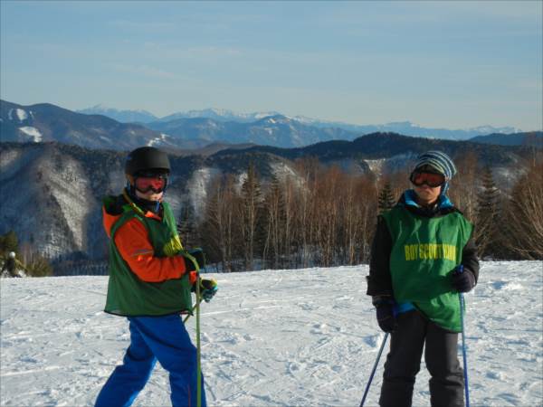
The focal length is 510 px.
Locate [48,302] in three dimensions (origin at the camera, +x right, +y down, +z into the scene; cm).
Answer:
(-375, 166, 861)

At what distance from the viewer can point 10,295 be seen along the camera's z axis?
9.33 meters

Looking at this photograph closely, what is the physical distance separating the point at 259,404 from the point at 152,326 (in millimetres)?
1671

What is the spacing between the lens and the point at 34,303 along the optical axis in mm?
8555

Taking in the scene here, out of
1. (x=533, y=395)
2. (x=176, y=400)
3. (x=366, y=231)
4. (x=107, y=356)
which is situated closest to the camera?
(x=176, y=400)

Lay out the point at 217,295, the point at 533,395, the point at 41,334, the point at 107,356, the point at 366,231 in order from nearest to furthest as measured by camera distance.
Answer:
the point at 533,395
the point at 107,356
the point at 41,334
the point at 217,295
the point at 366,231

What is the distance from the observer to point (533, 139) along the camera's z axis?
3028 centimetres

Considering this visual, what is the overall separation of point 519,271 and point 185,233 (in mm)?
31975

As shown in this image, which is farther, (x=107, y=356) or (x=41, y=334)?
(x=41, y=334)

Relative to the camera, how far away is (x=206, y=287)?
3266 millimetres

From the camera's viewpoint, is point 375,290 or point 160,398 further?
point 160,398

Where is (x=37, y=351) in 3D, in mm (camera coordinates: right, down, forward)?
(-2672, 1690, 5855)

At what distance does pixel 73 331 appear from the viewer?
21.9ft

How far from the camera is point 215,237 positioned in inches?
1693

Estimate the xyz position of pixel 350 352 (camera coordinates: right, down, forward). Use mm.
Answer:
(871, 1638, 5641)

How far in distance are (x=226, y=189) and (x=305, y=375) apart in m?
40.9

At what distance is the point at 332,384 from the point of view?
470 centimetres

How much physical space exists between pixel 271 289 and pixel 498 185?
133 feet

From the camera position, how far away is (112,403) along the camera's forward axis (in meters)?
3.20

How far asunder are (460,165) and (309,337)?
35.0m

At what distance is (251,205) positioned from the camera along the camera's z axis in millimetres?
40531

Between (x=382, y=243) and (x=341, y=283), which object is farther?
(x=341, y=283)

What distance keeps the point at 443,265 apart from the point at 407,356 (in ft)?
1.95
